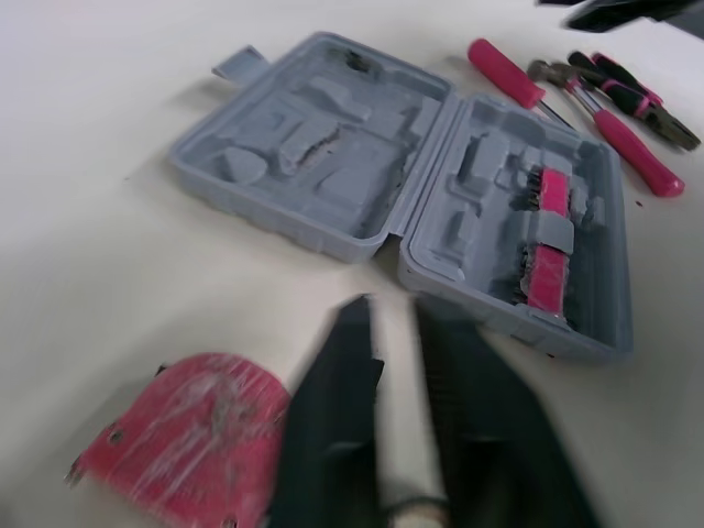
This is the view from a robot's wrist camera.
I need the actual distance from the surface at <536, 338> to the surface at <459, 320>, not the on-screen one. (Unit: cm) 13.7 cm
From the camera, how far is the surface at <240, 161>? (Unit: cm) 23.8 cm
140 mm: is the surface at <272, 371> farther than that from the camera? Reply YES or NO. YES
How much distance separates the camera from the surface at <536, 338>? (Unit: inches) 7.9 in
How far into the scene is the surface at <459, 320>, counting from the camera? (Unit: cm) 8.3 cm
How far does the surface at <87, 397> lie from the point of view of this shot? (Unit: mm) 150 mm
